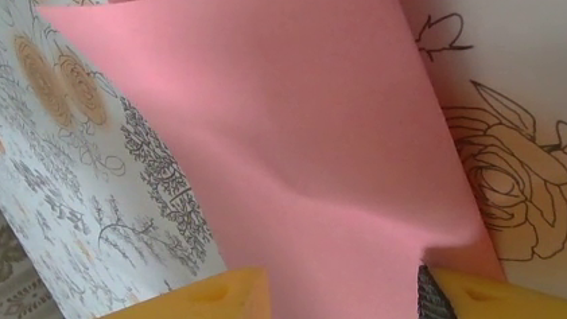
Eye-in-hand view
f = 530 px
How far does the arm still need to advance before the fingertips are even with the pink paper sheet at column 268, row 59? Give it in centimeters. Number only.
0.9
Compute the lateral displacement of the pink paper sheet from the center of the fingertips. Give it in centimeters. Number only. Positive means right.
-1.3
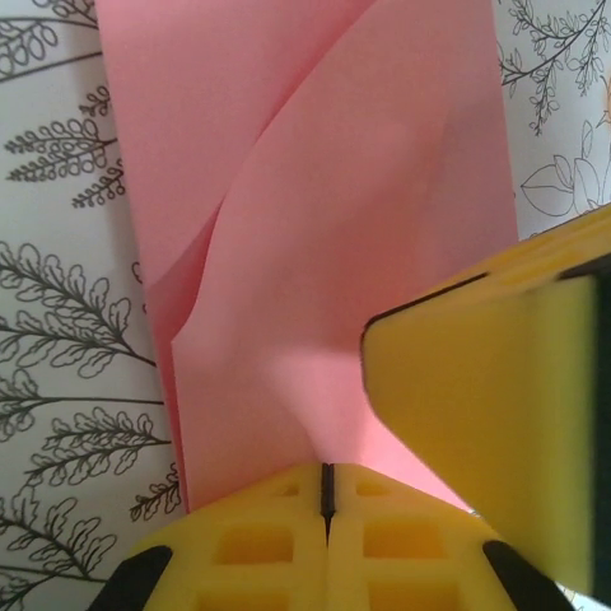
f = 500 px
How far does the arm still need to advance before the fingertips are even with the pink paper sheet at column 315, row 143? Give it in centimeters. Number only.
2.2
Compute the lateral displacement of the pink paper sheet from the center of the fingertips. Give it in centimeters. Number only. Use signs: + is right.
-0.2
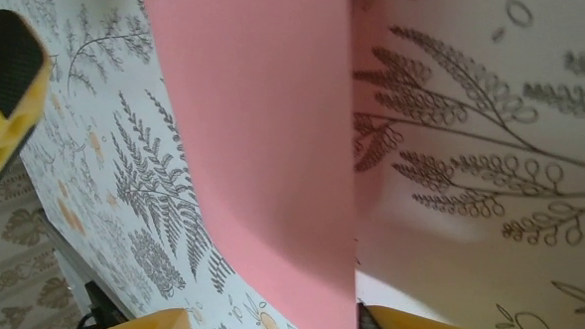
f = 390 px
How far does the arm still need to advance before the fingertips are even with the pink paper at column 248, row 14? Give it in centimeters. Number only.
2.9
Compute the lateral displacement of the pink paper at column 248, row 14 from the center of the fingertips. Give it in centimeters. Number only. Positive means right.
-0.6
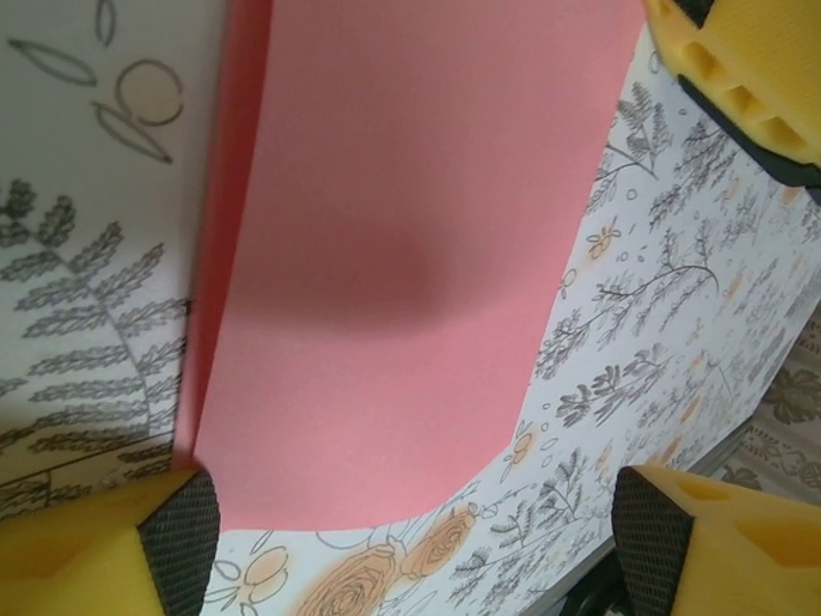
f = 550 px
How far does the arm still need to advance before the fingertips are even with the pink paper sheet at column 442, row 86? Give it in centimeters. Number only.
2.7
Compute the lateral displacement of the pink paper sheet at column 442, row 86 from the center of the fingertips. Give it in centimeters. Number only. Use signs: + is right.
+0.4
